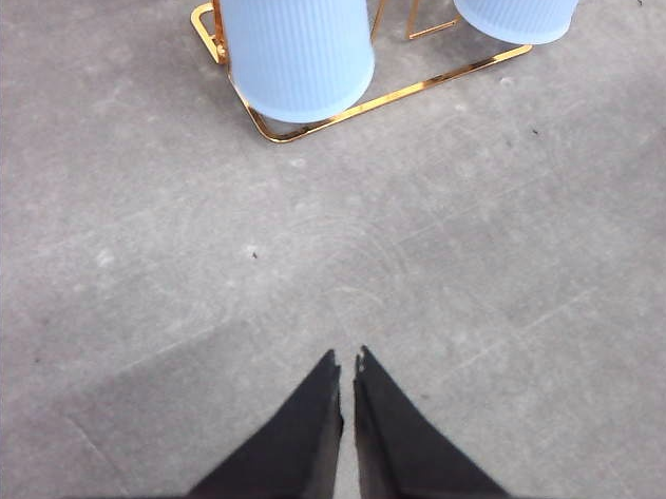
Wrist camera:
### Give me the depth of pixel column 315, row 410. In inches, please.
4

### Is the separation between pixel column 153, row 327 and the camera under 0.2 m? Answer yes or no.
no

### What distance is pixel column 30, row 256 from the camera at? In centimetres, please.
27

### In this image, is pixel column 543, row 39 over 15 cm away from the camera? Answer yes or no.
yes

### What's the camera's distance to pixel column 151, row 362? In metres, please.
0.25

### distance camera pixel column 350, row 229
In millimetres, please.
295

